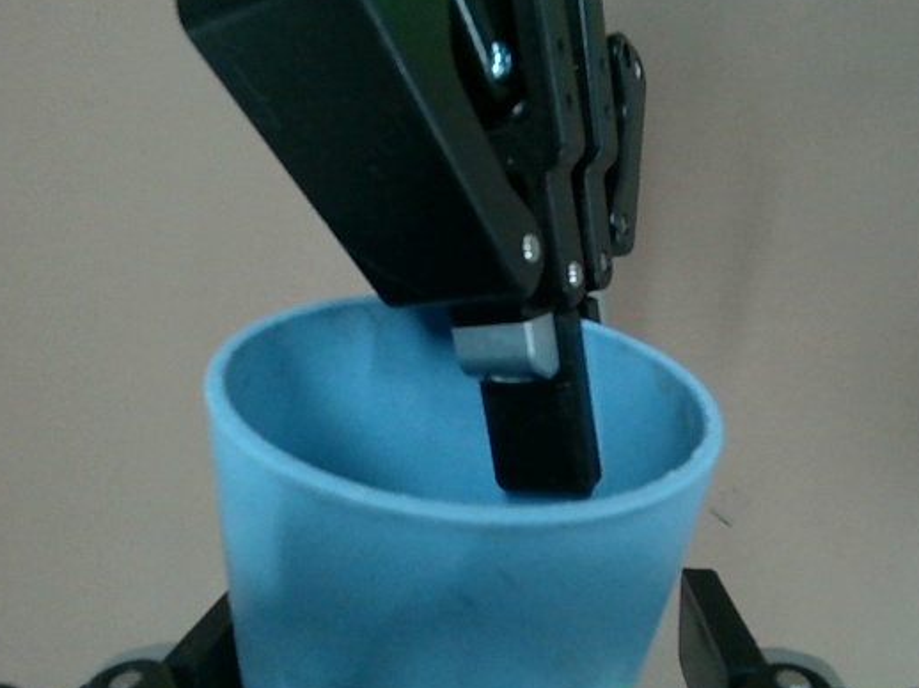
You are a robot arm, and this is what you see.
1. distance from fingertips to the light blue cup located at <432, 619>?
The separation between the fingertips and the light blue cup located at <432, 619> measures 0.076 meters.
